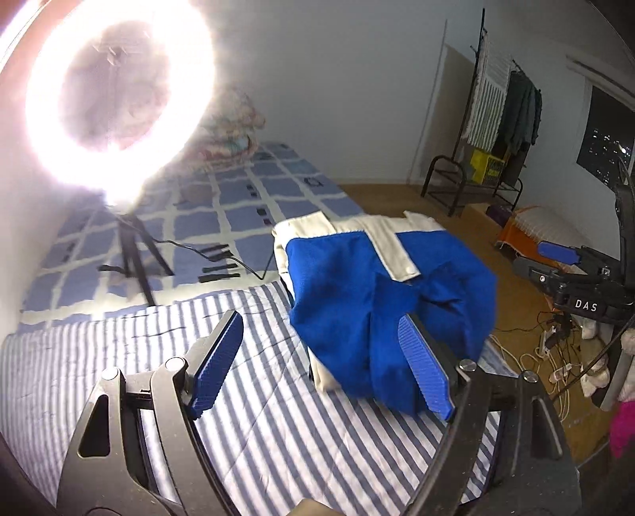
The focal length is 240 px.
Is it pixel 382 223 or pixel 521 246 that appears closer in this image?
pixel 382 223

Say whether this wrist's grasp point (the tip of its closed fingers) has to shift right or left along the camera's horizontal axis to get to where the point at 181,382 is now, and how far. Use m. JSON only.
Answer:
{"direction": "left", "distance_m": 0.045}

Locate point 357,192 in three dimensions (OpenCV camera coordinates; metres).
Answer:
(0.278, -0.430, 1.675)

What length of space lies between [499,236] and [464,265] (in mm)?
1496

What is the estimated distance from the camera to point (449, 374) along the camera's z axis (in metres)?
0.07

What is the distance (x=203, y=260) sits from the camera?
1.542 ft

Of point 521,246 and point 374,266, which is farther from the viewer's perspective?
point 521,246

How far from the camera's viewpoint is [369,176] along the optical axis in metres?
1.81

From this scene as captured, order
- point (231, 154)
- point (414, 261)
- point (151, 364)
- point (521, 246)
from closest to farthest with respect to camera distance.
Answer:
point (151, 364) → point (414, 261) → point (231, 154) → point (521, 246)

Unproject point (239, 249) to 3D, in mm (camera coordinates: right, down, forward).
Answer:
(-169, -8, 513)

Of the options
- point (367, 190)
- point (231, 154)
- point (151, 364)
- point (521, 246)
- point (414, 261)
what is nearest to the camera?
point (151, 364)

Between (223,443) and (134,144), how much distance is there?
0.37 m

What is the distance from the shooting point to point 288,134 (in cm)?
130.5

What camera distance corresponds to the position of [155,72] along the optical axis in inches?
6.65

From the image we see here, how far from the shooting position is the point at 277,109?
3.848 feet

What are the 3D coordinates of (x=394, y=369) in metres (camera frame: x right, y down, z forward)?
(0.082, 0.124, 0.233)

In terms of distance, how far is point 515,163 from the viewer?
1633 millimetres

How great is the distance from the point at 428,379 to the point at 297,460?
242 millimetres

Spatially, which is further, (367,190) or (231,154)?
(367,190)

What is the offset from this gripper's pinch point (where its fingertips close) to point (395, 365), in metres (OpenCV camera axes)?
(0.084, 0.085, 0.104)

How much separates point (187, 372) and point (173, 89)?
0.28 meters

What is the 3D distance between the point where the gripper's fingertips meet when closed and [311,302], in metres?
0.14

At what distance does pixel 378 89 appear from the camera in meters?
1.33

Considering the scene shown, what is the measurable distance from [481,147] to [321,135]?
1.36m

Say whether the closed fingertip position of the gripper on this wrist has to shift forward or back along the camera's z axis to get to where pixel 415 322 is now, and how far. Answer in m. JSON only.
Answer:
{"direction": "back", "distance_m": 0.034}

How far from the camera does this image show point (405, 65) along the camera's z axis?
1258mm

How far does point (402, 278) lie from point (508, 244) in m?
1.53
